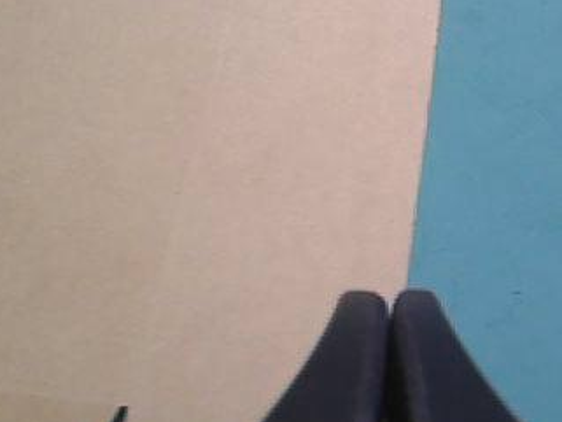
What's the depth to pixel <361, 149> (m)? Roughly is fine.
about 0.37 m
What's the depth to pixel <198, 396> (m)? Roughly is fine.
about 0.34 m
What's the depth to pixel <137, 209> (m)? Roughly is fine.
about 0.36 m
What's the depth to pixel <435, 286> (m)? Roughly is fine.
about 0.36 m
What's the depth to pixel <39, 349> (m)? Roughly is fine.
about 0.35 m
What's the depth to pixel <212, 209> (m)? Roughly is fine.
about 0.36 m
